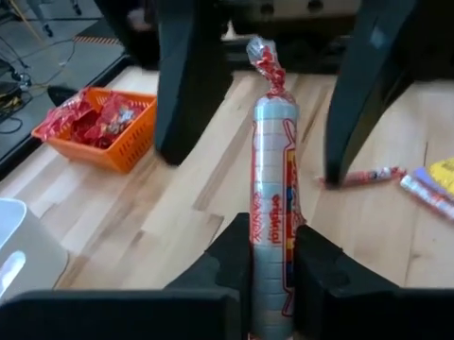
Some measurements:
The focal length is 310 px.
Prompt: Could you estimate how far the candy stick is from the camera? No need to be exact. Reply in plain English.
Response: The candy stick appears at a camera distance of 8 centimeters.

